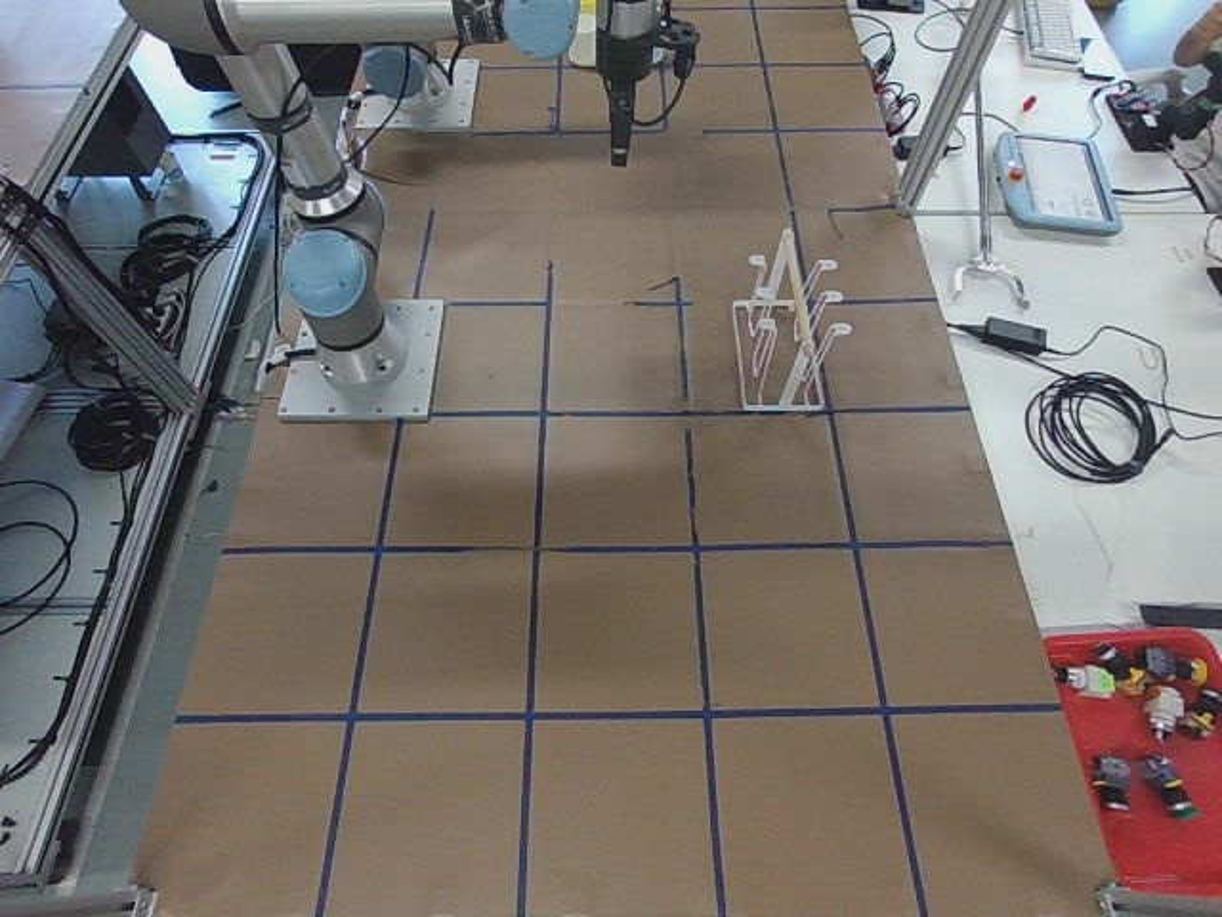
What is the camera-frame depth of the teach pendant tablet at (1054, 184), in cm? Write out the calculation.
Edges: (997, 184), (1112, 184)
True size ≈ 24.0 cm
Apparent size = 1112 - 997 = 115 px
Focal length ≈ 700 px
Depth = focal length · true size / apparent size = 700 · 24.0 / 115 = 146.1 cm
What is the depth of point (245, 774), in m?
0.911
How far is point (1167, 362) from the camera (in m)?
1.310
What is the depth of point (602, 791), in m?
0.899
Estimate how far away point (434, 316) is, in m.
1.265
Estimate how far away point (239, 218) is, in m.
2.322
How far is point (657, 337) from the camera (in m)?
1.259
